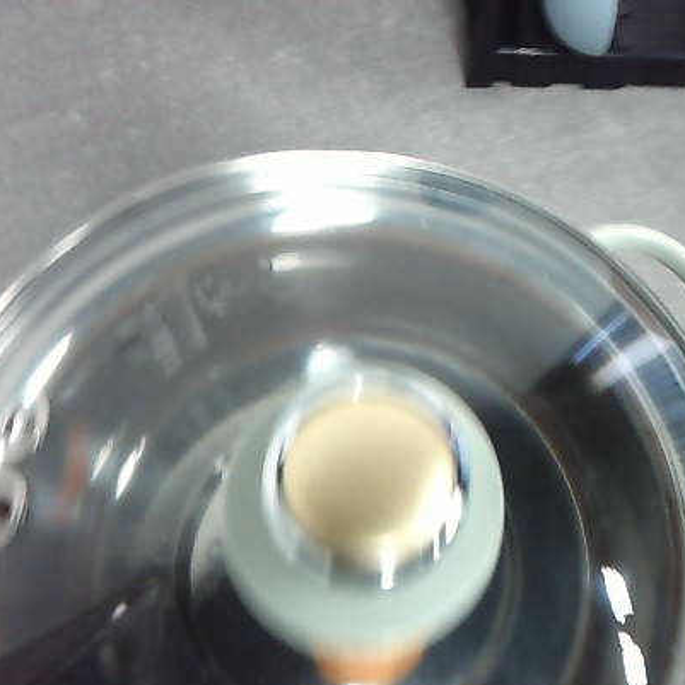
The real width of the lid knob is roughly 3.9 cm.
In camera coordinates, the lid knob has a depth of 17.1 cm.
